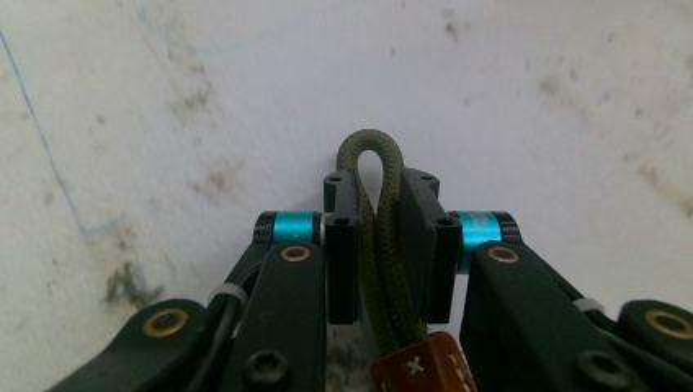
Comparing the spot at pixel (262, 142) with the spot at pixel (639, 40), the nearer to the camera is the spot at pixel (262, 142).
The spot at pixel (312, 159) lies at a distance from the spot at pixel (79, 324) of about 3 in.
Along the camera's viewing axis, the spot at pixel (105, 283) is 4 in out.
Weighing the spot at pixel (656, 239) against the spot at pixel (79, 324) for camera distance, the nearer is the spot at pixel (79, 324).
